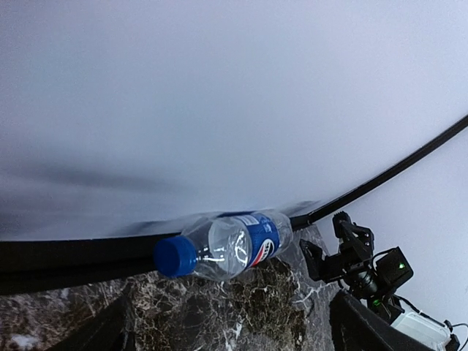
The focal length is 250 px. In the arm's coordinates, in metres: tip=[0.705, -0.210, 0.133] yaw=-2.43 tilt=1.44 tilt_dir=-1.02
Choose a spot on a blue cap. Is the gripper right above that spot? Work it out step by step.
Blue cap: at (174, 254)
Spot straight below the gripper: (114, 339)
Gap right in the picture: about 0.010 m
Gap up in the picture: about 0.063 m
Picture right, in the arm's axes = (cos(yaw), sin(yaw)) = (cos(-2.43), sin(-2.43)) = (-0.757, -0.653)
Picture up, in the arm's axes = (-sin(yaw), cos(yaw)) = (0.653, -0.757)
Move = gap right * picture right + gap up * picture up = 0.010 * (-0.757, -0.653) + 0.063 * (0.653, -0.757) = (0.034, -0.054) m
Goal = tip + move = (0.705, -0.210) + (0.034, -0.054) = (0.739, -0.264) m
Distance to move = sqrt(0.034^2 + (-0.054)^2) = 0.064 m
Lined up (within 0.02 m)? 0.064 >= 0.02, so no
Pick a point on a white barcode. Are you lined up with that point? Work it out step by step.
White barcode: at (249, 219)
Spot straight below the gripper: (114, 339)
Gap right in the picture: about 0.087 m
Gap up in the picture: about 0.147 m
Picture right, in the arm's axes = (cos(yaw), sin(yaw)) = (cos(-2.43), sin(-2.43)) = (-0.757, -0.653)
Picture up, in the arm's axes = (-sin(yaw), cos(yaw)) = (0.653, -0.757)
Move = gap right * picture right + gap up * picture up = 0.087 * (-0.757, -0.653) + 0.147 * (0.653, -0.757) = (0.030, -0.168) m
Goal = tip + move = (0.705, -0.210) + (0.030, -0.168) = (0.735, -0.378) m
Distance to move = sqrt(0.030^2 + (-0.168)^2) = 0.171 m
Lined up (within 0.02 m)? 0.171 >= 0.02, so no
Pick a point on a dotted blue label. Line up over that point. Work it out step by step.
Dotted blue label: at (262, 228)
Spot straight below the gripper: (114, 339)
Gap right in the picture: about 0.107 m
Gap up in the picture: about 0.145 m
Picture right, in the arm's axes = (cos(yaw), sin(yaw)) = (cos(-2.43), sin(-2.43)) = (-0.757, -0.653)
Picture up, in the arm's axes = (-sin(yaw), cos(yaw)) = (0.653, -0.757)
Move = gap right * picture right + gap up * picture up = 0.107 * (-0.757, -0.653) + 0.145 * (0.653, -0.757) = (0.014, -0.180) m
Goal = tip + move = (0.705, -0.210) + (0.014, -0.180) = (0.719, -0.390) m
Distance to move = sqrt(0.014^2 + (-0.180)^2) = 0.181 m
Already lined up (within 0.02 m)? 0.181 >= 0.02, so no
